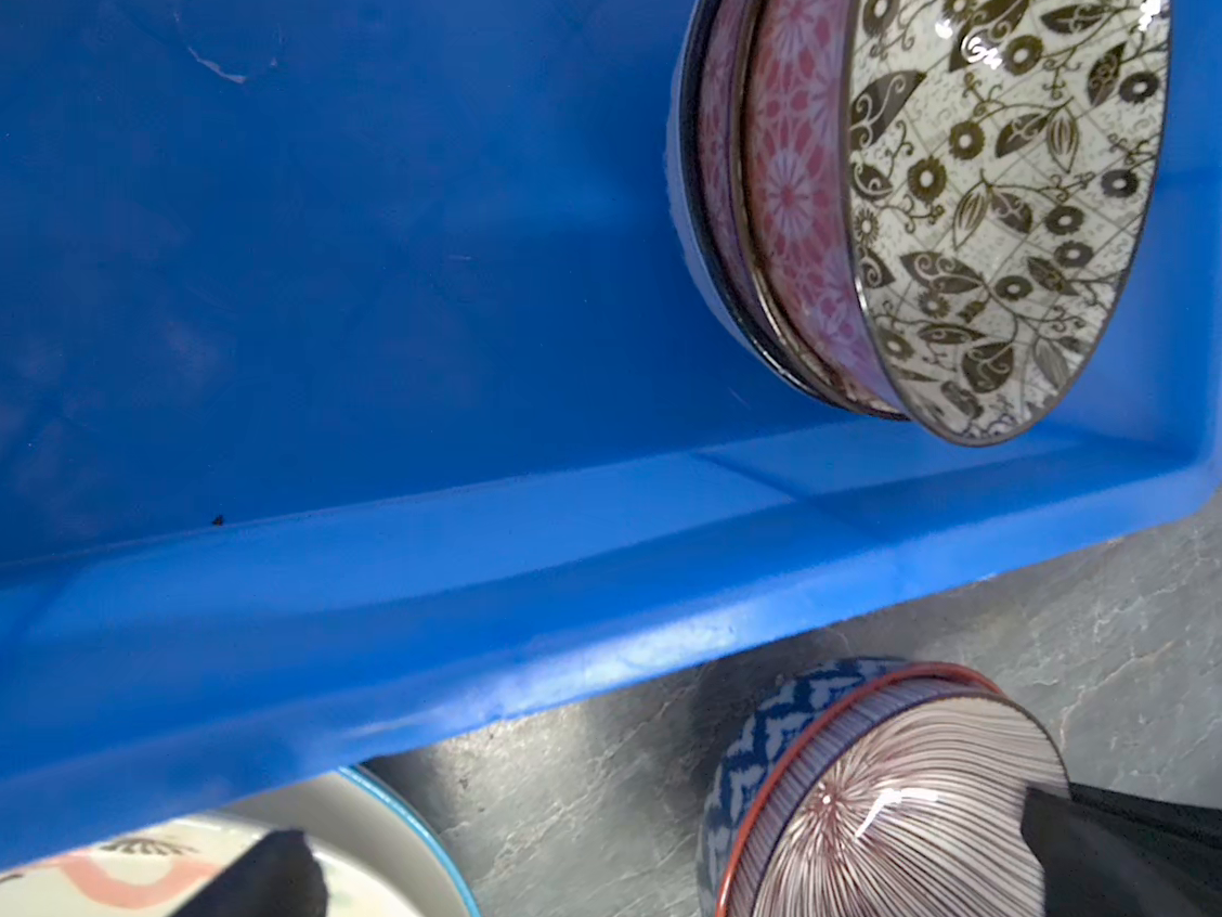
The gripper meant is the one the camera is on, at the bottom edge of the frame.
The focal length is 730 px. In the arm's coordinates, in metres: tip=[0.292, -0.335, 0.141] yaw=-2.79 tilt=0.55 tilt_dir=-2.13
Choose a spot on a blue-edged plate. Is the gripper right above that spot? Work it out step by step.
Blue-edged plate: at (450, 890)
Spot straight below the gripper: (466, 593)
Error right in the image ≈ -0.013 m
Error up in the image ≈ -0.058 m
Image right, in the arm's axes = (cos(yaw), sin(yaw)) = (cos(-2.79), sin(-2.79)) = (-0.939, -0.344)
Image up, in the arm's axes = (-sin(yaw), cos(yaw)) = (0.344, -0.939)
Move = error right × image right + error up × image up = -0.013 × (-0.939, -0.344) + (-0.058) × (0.344, -0.939) = (-0.008, 0.059) m
New position = tip + move = (0.292, -0.335) + (-0.008, 0.059) = (0.284, -0.276) m
Distance to move = √((-0.008)² + 0.059²) = 0.060 m
Lined up (within 0.02 m)? 0.060 ≥ 0.02, so no
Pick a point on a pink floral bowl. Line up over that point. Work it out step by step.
Pink floral bowl: at (794, 156)
Spot straight below the gripper: (466, 593)
Error right in the image ≈ 0.037 m
Error up in the image ≈ 0.093 m
Image right, in the arm's axes = (cos(yaw), sin(yaw)) = (cos(-2.79), sin(-2.79)) = (-0.939, -0.344)
Image up, in the arm's axes = (-sin(yaw), cos(yaw)) = (0.344, -0.939)
Move = error right × image right + error up × image up = 0.037 × (-0.939, -0.344) + 0.093 × (0.344, -0.939) = (-0.003, -0.100) m
New position = tip + move = (0.292, -0.335) + (-0.003, -0.100) = (0.289, -0.435) m
Distance to move = √((-0.003)² + (-0.100)²) = 0.100 m
Lined up before the move (within 0.02 m)? 0.100 ≥ 0.02, so no
